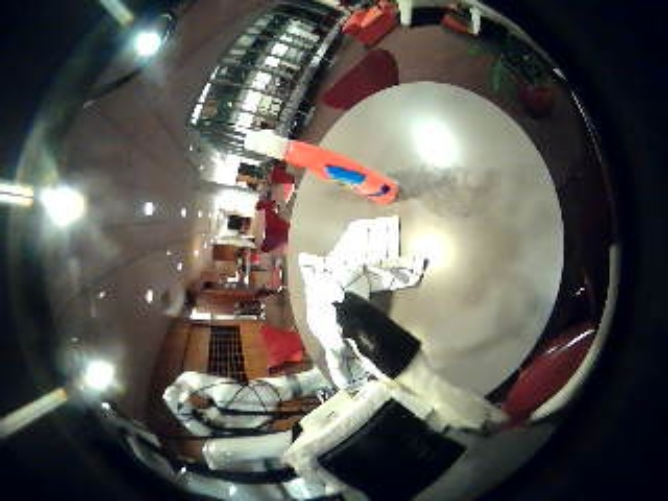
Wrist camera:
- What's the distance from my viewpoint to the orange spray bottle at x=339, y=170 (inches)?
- 8.7 inches
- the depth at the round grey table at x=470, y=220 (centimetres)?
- 18.1 centimetres
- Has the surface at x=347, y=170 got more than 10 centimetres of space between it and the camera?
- Yes
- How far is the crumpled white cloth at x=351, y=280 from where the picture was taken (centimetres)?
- 27.0 centimetres
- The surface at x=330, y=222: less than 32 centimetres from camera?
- No
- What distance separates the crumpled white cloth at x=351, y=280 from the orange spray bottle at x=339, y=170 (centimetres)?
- 18.1 centimetres
